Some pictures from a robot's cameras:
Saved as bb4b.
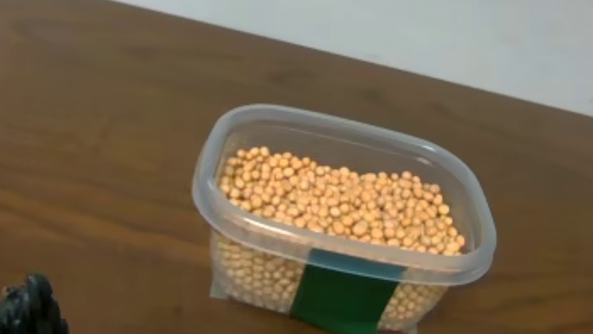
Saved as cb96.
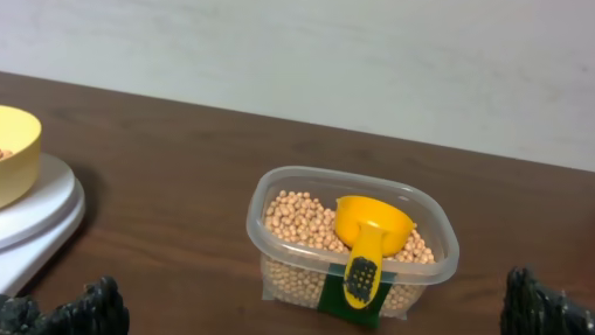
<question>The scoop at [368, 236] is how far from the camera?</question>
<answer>285 millimetres.</answer>
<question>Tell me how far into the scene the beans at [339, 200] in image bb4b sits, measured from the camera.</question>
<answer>307 millimetres.</answer>
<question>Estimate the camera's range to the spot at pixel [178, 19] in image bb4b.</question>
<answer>598 millimetres.</answer>
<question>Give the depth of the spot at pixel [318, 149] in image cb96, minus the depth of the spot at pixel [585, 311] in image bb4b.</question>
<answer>190 millimetres.</answer>
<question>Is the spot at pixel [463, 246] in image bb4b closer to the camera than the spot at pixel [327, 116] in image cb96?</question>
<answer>Yes.</answer>
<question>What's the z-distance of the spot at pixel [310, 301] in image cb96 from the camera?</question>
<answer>286 millimetres.</answer>
